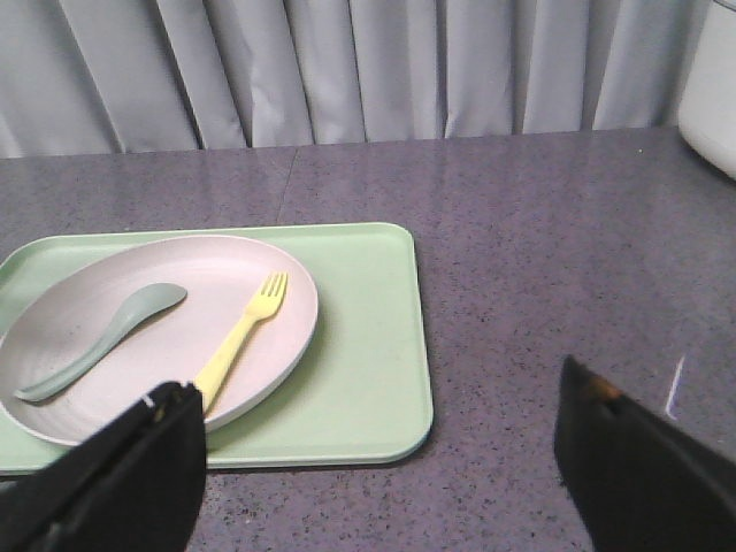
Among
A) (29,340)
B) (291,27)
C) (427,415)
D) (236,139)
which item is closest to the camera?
(427,415)

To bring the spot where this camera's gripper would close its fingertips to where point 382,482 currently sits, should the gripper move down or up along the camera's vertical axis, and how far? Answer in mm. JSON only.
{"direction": "down", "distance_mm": 95}

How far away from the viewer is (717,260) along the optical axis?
487 mm

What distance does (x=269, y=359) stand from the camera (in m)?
0.412

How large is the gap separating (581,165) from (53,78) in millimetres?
644

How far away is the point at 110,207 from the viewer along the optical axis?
24.57 inches

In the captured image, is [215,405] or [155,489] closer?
[155,489]

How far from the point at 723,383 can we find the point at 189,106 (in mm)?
649

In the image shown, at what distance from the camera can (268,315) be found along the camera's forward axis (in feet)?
1.453

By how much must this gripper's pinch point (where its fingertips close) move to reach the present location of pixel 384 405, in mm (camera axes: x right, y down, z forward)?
(10, 62, 257)

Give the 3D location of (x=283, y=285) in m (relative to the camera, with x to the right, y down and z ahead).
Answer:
(-0.066, 0.019, 0.462)

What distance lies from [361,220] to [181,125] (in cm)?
31.5

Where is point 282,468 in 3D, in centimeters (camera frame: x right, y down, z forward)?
(-4.9, 12.3, 34.1)

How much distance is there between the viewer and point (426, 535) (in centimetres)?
30.4

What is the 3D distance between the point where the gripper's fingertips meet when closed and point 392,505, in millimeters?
227

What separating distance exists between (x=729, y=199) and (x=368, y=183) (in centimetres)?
36.6

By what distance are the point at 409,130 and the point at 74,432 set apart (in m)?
0.538

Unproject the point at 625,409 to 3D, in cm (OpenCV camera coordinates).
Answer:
(4.3, 2.4, 9.3)

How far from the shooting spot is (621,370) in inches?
15.39

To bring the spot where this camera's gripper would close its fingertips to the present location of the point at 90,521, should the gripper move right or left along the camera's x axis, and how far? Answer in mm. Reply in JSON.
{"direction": "left", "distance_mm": 39}

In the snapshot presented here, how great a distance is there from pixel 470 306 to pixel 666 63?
17.55 inches

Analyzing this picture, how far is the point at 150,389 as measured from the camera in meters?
0.392

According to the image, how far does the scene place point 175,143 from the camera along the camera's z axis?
0.752 meters

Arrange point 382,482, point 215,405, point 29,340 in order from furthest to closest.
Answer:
point 29,340, point 215,405, point 382,482

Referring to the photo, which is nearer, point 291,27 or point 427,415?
point 427,415

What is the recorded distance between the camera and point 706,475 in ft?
0.245

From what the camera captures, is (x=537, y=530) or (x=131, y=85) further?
(x=131, y=85)
